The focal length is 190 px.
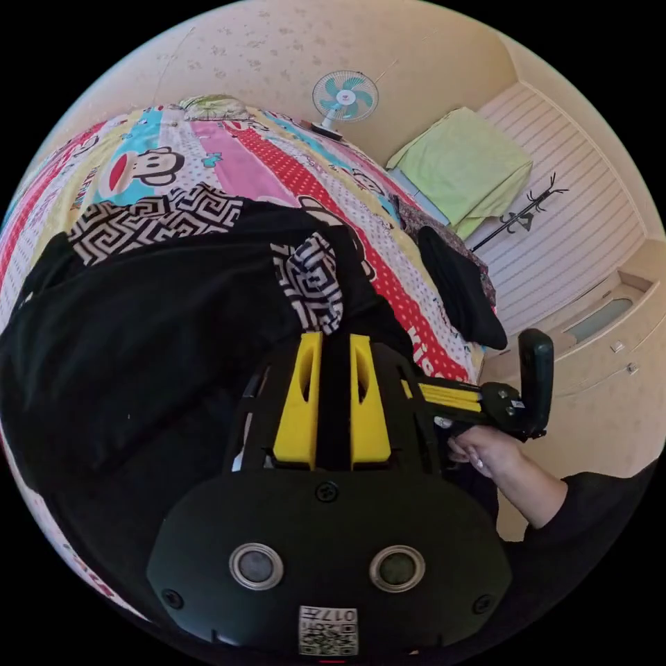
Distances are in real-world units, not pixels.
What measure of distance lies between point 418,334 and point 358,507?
1.065 feet

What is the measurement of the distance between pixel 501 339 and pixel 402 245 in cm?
42.5

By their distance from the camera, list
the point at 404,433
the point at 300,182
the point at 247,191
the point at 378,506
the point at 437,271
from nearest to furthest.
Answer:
the point at 378,506
the point at 404,433
the point at 247,191
the point at 300,182
the point at 437,271

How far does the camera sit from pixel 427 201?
1654 millimetres

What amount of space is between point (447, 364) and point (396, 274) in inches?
8.41

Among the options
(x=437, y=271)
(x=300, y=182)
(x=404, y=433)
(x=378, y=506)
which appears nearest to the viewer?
(x=378, y=506)

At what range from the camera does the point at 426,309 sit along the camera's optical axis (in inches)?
15.49

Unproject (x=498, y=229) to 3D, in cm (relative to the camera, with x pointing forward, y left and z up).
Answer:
(148.3, -175.4, 119.6)

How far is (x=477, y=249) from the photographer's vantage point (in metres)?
1.866

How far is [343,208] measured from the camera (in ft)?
1.373

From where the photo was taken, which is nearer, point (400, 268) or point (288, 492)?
point (288, 492)

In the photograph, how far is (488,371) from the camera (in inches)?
78.13

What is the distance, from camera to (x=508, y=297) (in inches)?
74.92

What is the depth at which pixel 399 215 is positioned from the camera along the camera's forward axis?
61.6cm

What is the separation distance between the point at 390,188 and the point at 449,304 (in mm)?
734

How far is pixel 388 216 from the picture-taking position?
21.75 inches

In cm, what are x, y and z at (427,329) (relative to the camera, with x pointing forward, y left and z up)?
(35.4, -17.3, 2.1)

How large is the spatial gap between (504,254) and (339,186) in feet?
8.016

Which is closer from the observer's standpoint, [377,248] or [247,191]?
[247,191]

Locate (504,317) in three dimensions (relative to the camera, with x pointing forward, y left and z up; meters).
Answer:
(2.053, -2.246, 0.306)

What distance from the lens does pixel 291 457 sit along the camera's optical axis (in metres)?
0.060

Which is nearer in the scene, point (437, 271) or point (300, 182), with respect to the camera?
point (300, 182)

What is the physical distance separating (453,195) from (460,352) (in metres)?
2.069
